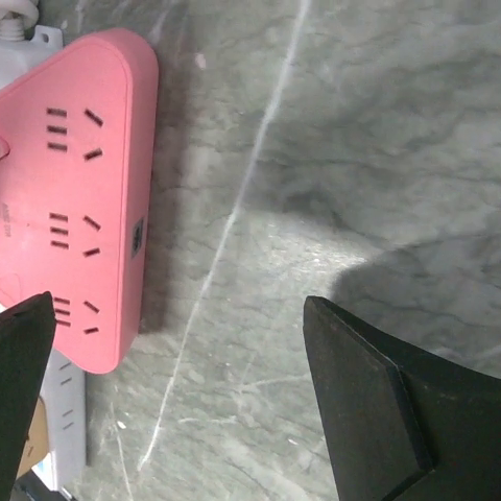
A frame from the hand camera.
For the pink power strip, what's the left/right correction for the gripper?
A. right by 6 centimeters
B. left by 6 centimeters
B
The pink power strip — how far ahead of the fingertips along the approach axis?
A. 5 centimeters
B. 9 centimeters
A
